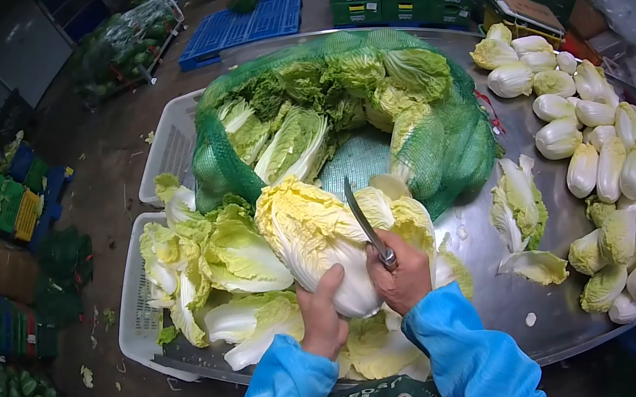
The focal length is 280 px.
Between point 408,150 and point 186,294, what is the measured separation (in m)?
0.579

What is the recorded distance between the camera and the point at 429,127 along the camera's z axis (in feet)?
1.755

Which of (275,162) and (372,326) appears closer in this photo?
(372,326)

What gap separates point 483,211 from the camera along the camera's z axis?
0.573m

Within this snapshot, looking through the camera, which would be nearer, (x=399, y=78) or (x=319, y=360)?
(x=319, y=360)

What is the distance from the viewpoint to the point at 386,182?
565mm

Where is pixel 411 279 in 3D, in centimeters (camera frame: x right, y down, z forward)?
(10.5, 9.0, 28.9)

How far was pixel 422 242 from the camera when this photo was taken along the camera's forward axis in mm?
471

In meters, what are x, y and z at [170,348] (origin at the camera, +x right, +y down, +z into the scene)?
(-0.374, 0.369, 0.550)

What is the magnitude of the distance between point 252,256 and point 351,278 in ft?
1.073

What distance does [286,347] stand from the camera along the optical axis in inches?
11.80

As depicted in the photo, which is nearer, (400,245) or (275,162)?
(400,245)

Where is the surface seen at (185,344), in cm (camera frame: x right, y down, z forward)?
(-32.2, 34.9, 54.7)

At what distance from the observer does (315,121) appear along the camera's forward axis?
62.0 cm

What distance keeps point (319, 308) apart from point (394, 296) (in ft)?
0.294

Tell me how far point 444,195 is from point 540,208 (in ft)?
0.961

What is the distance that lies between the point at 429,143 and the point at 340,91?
23.9 centimetres

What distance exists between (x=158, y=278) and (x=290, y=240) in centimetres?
45.9

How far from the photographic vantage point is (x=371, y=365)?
0.447 m

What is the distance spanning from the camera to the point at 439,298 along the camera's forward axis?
0.295 m

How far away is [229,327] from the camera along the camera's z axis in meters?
0.506
